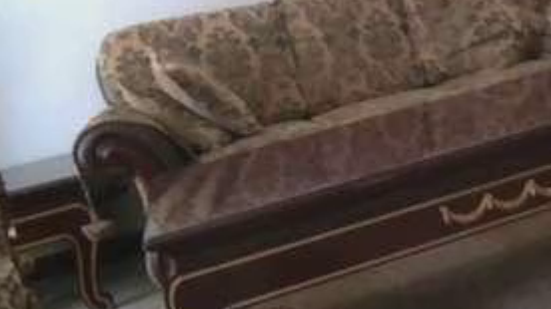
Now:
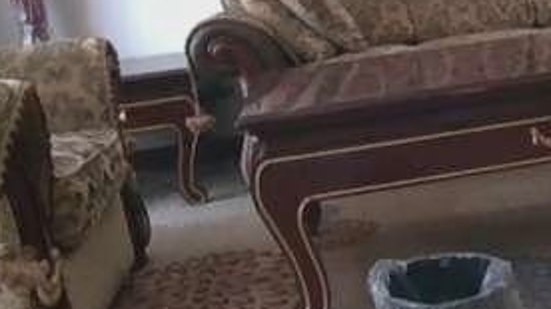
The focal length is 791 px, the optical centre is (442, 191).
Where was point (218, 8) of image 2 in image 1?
[102, 106]
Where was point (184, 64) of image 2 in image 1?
[73, 171]
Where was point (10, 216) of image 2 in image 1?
out of view
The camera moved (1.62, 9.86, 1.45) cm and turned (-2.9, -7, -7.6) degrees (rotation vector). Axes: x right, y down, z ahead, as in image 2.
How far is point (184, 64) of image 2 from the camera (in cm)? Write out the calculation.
Match in image 1: (73, 171)
Lens distortion: small
Without the rotation = (73, 171) rotated by (2.9, 7, 7.6) degrees = (192, 92)
Parallax in y = 92 - 64 = 28 px
Pixels from centre = 92 - 191 = -99 px
Depth = (focal length × move down - pixels from centre × move ahead) / parallax = (791 × 9.86 - (-99) × 1.45) / 28 = (7799.26 - (-143.55)) / 28 = 7942.81 / 28 = 283.7 cm
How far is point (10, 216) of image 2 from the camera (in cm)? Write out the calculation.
Match in image 1: out of view, so can't triangulate
Depth ≈ 139.1 cm
